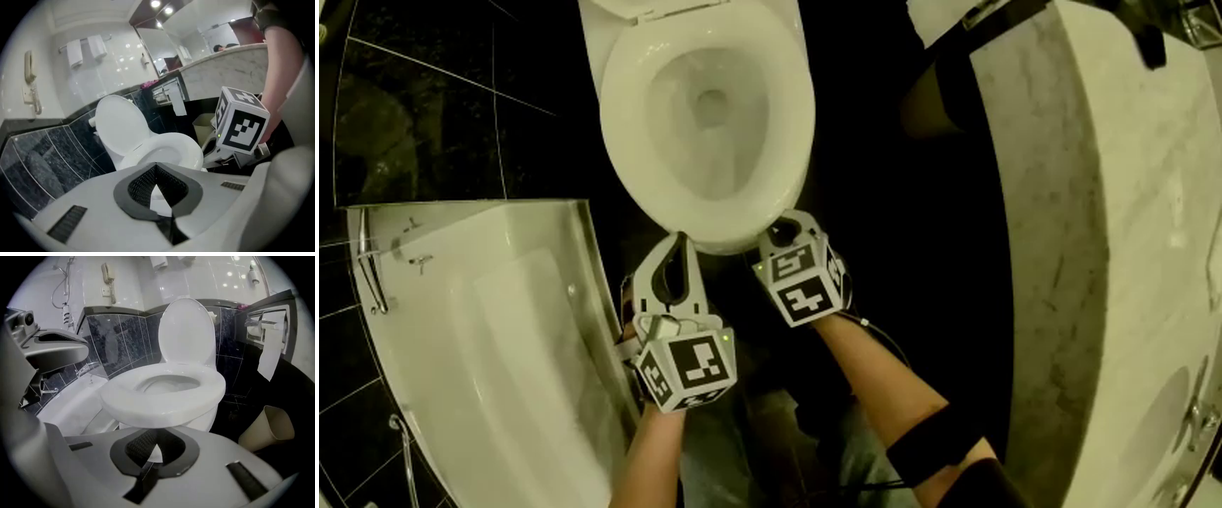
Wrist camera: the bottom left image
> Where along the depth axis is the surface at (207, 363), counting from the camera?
It's about 15.9 inches away.
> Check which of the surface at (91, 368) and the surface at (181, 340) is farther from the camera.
The surface at (91, 368) is farther.
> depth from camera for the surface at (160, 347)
Depth: 19.2 inches.
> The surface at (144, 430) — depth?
It's about 3.2 inches away.
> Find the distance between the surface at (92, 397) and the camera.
That's 15.4 inches.
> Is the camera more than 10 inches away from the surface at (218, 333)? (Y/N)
Y
